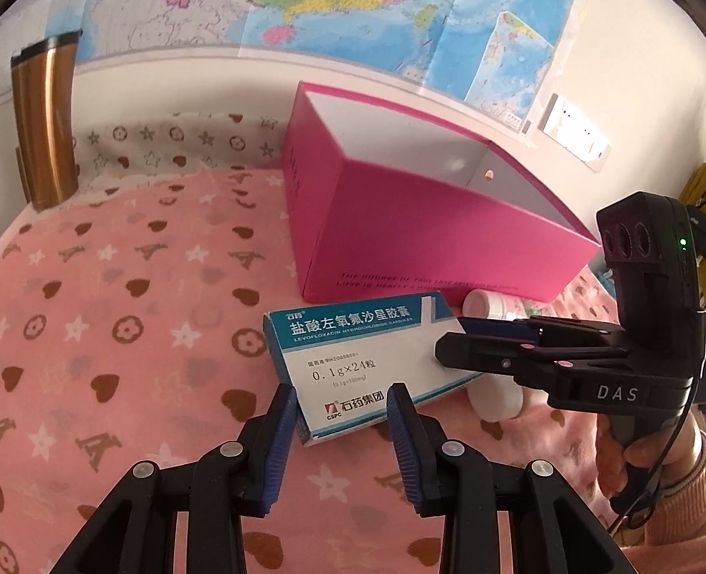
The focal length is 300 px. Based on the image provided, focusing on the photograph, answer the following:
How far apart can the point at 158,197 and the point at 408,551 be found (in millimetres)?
347

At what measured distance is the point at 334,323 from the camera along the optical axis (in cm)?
14.7

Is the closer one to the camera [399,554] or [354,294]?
[399,554]

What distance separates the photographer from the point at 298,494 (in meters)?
0.116

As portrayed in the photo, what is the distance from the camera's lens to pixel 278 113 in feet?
1.103

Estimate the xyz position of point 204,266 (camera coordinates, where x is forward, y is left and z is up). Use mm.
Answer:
(204, 108, 17)

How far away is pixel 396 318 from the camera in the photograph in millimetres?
164

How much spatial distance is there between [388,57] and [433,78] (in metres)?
0.072

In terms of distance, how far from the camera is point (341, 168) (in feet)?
0.458

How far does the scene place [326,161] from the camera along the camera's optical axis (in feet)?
0.533

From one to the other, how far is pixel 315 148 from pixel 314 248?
71mm

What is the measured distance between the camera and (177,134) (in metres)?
0.293

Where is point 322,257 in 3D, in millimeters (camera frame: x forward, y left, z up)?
(180, 18, 18)

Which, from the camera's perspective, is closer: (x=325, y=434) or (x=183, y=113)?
(x=325, y=434)

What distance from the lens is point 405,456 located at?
0.082 m

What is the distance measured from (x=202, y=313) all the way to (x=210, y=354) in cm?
3.2

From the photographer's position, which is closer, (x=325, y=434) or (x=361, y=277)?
(x=325, y=434)

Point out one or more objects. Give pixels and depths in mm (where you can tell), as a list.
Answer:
- copper tumbler [47,125]
- white cap [485,305]: 223 mm
- pink patterned blanket [121,312]: 152 mm
- open pink carton [416,224]: 176 mm
